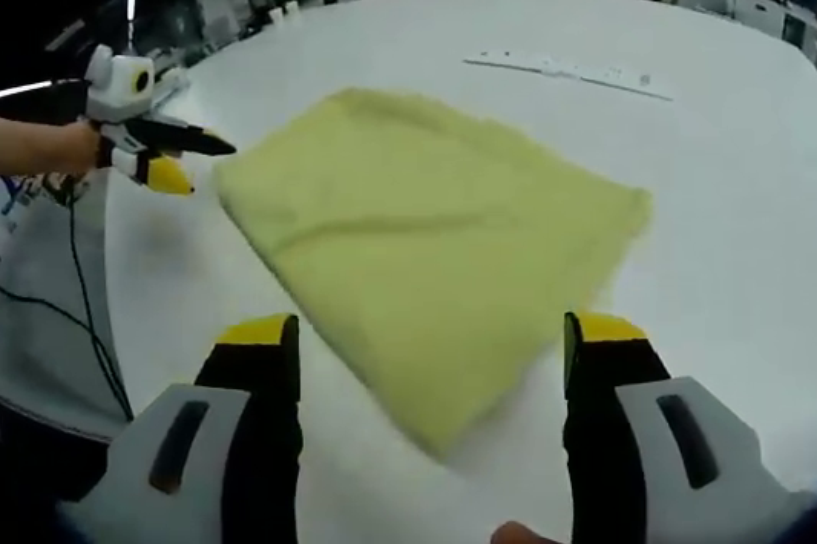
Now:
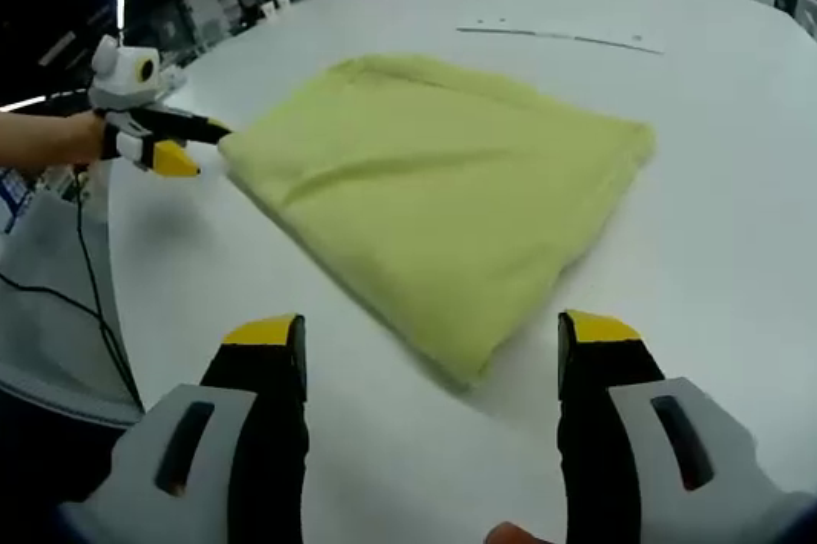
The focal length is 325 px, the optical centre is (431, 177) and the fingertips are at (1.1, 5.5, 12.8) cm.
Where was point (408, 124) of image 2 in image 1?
[402, 174]
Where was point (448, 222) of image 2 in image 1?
[435, 292]
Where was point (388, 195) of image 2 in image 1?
[378, 256]
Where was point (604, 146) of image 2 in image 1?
[599, 215]
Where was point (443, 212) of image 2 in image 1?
[431, 280]
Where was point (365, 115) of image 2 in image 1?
[360, 158]
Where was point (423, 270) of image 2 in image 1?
[408, 341]
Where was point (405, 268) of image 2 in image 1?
[391, 335]
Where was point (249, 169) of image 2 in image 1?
[241, 205]
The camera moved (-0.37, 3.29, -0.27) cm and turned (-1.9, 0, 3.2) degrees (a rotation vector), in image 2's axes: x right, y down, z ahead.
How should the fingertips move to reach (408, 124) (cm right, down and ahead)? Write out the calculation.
Same point in image 1: (402, 174)
Lens distortion: small
With the camera's turn undone = (402, 174) rotated by (1.9, 0, -3.2) degrees = (402, 165)
Disparity in y = 165 - 124 = 41 px
Pixels from centre = 165 - 177 = -12 px
Depth = (focal length × move down - pixels from centre × move ahead) / disparity = (325 × 3.29 - (-12) × (-0.27)) / 41 = (1069.25 - 3.24) / 41 = 1066.01 / 41 = 26.0 cm
Right of the camera = (x - centre x) × depth / focal length = (408 - 431) × 26.0 / 325 = -1.8 cm
Down from the camera = (y - centre y) × depth / focal length = (124 - 177) × 26.0 / 325 = -4.2 cm
Offset = (right, down, depth) - fingertips = (-1.8, -4.2, 26.0) - (1.1, 5.5, 12.8) = (-2.9, -9.7, 13.2) cm
Between the fingers? no
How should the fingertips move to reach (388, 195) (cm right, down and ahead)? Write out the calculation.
Same point in image 1: (378, 256)
Lens distortion: small
With the camera's turn undone = (378, 256) rotated by (1.9, 0, -3.2) degrees = (383, 247)
Disparity in y = 247 - 195 = 52 px
Pixels from centre = 247 - 177 = 70 px
Depth = (focal length × move down - pixels from centre × move ahead) / disparity = (325 × 3.29 - 70 × (-0.27)) / 52 = (1069.25 - (-18.9)) / 52 = 1088.15 / 52 = 20.9 cm
Right of the camera = (x - centre x) × depth / focal length = (388 - 431) × 20.9 / 325 = -2.8 cm
Down from the camera = (y - centre y) × depth / focal length = (195 - 177) × 20.9 / 325 = 1.2 cm
Offset = (right, down, depth) - fingertips = (-2.8, 1.2, 20.9) - (1.1, 5.5, 12.8) = (-3.9, -4.3, 8.1) cm
Between the fingers? no
